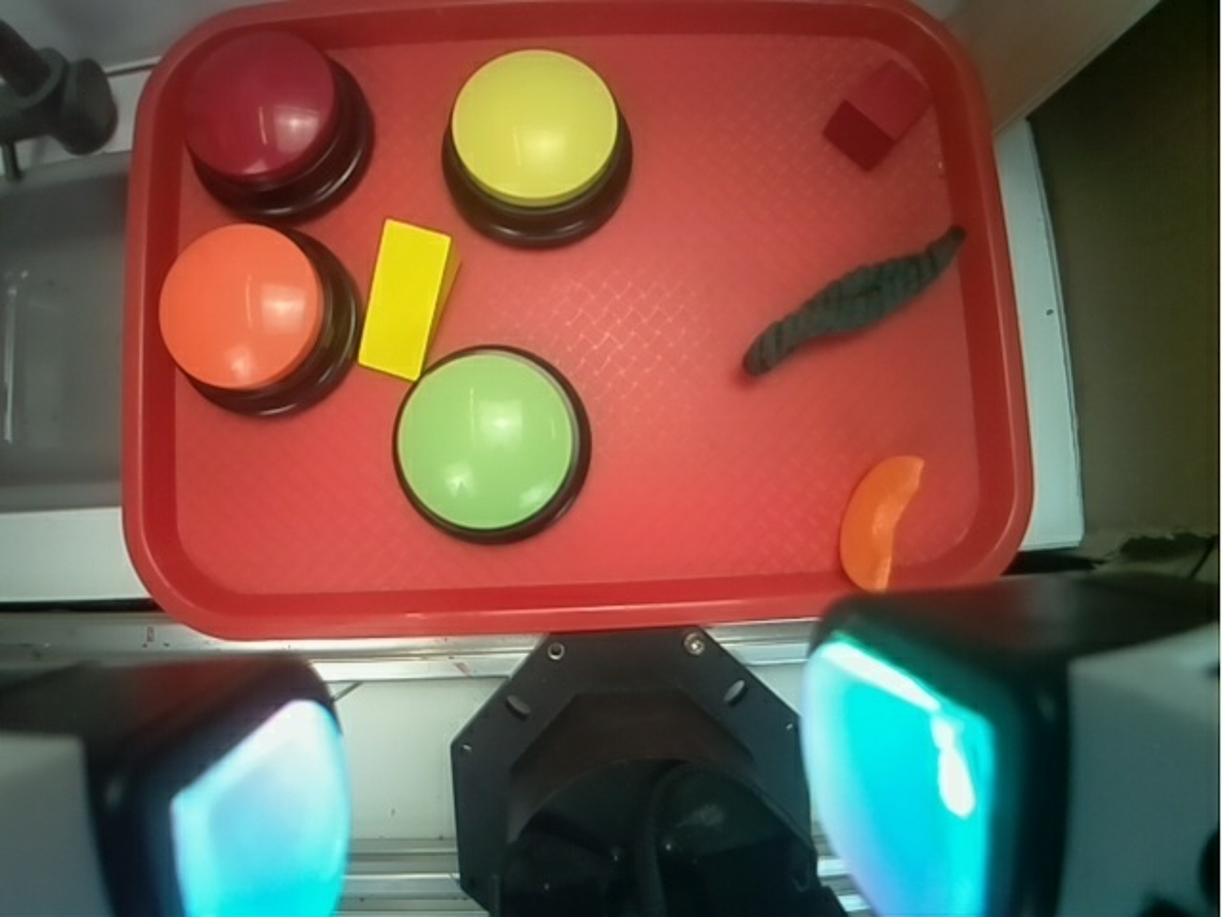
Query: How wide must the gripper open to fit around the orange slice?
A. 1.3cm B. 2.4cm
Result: B. 2.4cm
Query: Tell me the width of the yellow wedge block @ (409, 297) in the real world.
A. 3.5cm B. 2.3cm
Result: A. 3.5cm
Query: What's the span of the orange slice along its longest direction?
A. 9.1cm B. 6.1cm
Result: B. 6.1cm
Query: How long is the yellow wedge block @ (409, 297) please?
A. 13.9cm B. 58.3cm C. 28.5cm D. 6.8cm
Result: D. 6.8cm
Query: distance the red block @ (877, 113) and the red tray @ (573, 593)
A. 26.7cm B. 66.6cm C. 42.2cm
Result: A. 26.7cm
